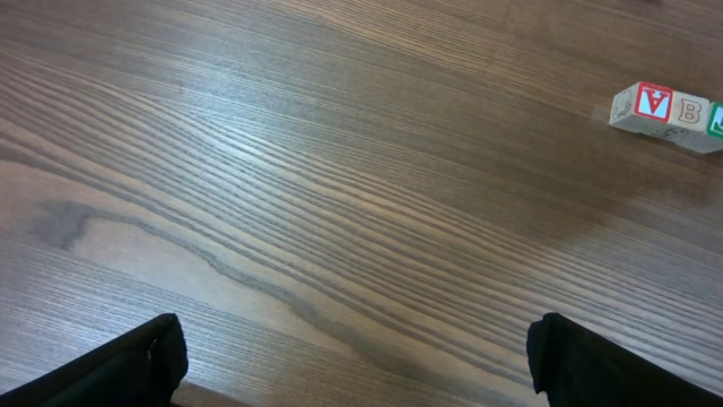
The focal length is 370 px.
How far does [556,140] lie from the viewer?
329 millimetres

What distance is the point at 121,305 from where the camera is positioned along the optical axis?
0.313 metres

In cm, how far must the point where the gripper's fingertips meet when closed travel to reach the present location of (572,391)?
5.1

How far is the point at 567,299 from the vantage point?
31.4 centimetres

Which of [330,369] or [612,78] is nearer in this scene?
[330,369]

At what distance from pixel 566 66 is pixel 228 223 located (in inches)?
13.34

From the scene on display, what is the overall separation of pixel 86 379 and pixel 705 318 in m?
0.428

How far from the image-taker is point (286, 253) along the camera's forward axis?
12.53 inches

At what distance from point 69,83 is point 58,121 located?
37 millimetres

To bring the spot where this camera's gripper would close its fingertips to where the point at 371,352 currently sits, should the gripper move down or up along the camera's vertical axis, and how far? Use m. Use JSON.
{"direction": "down", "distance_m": 0.091}

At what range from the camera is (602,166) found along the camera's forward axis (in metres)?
0.327

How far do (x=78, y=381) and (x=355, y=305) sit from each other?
10.24 inches

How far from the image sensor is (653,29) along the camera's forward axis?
34.1cm

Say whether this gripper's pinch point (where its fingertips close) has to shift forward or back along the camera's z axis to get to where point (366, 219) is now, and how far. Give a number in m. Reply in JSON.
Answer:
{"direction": "forward", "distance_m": 0.226}

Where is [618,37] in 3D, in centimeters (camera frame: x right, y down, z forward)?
(23.9, -15.6, 34.0)

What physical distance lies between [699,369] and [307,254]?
34.5 centimetres

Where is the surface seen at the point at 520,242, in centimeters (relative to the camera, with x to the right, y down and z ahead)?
(13.7, 3.3, 31.9)

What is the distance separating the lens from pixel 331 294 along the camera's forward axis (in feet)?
1.031

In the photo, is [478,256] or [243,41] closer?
[478,256]

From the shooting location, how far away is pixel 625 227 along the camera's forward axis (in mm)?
321

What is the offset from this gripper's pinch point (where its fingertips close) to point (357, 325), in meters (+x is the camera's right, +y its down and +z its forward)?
(-0.004, 0.068, 0.216)

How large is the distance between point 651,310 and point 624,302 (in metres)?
0.024

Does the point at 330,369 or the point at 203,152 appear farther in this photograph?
the point at 203,152

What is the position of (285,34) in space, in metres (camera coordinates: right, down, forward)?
(-0.072, -0.158, 0.339)

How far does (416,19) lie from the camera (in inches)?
13.44
